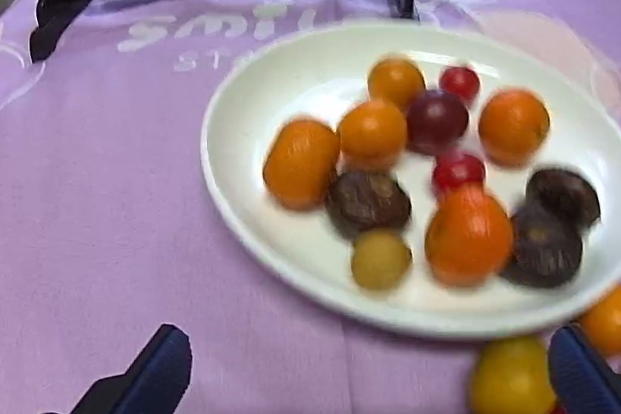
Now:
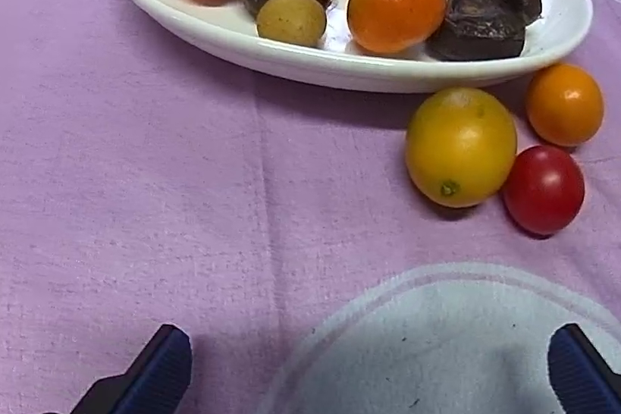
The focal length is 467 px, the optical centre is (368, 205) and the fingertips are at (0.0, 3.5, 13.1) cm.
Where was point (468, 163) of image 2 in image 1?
[520, 409]
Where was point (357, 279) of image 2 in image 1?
out of view
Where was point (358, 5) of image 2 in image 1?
[436, 249]
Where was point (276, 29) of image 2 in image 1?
[364, 275]
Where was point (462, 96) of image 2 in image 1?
[520, 350]
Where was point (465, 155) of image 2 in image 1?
[518, 398]
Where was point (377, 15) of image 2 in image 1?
[452, 262]
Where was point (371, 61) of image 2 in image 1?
[446, 318]
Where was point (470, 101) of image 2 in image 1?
[526, 354]
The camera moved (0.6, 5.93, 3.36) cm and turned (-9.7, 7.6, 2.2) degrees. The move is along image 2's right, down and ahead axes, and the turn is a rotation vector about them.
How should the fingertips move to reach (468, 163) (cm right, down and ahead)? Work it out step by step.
In image 1: (520, 409)
Lens distortion: too large to triangulate
Depth by eye ≈ 13.9 cm
Right of the camera = (x - centre x) * depth / focal length = (468 - 368) * 13.9 / 467 = 3.0 cm
Down from the camera = (y - centre y) * depth / focal length = (163 - 205) * 13.9 / 467 = -1.3 cm
Offset = (right, down, depth) - fingertips = (3.0, -1.3, 13.9) - (0.0, 3.5, 13.1) = (3.0, -4.8, 0.8) cm
Between the fingers? no
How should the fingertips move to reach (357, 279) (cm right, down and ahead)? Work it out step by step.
In image 1: out of view, so can't triangulate
Depth by eye ≈ 14.2 cm
Right of the camera = (x - centre x) * depth / focal length = (357 - 368) * 14.2 / 467 = -0.3 cm
Down from the camera = (y - centre y) * depth / focal length = (279 - 205) * 14.2 / 467 = 2.3 cm
Offset = (right, down, depth) - fingertips = (-0.3, 2.3, 14.2) - (0.0, 3.5, 13.1) = (-0.3, -1.2, 1.1) cm
Between the fingers? maybe
